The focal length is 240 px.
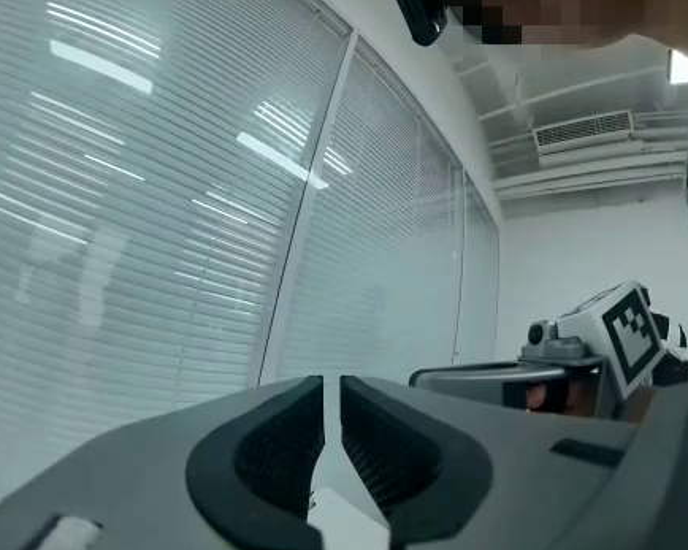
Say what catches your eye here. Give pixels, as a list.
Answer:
- window blinds (132, 173)

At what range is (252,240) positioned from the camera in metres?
0.493

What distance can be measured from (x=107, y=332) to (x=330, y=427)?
1.998 ft

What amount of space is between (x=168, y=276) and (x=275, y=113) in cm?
47.1

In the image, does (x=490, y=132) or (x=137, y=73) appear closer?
(x=137, y=73)

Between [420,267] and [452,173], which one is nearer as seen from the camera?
[420,267]

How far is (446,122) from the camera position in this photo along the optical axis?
1294mm

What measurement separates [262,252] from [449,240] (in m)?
1.013

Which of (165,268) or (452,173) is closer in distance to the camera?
(165,268)

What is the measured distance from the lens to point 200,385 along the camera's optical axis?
0.405 metres

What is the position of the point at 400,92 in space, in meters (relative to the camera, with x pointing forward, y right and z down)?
(0.959, 0.284, -0.863)

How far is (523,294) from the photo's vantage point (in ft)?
6.342

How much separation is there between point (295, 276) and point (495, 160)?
8.849 ft

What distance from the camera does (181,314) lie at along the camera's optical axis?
387 millimetres

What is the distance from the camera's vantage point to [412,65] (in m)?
1.057

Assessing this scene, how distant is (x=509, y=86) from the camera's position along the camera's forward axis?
146.9 centimetres

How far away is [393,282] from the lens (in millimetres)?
842

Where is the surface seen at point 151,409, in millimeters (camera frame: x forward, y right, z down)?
(334, -351, 258)
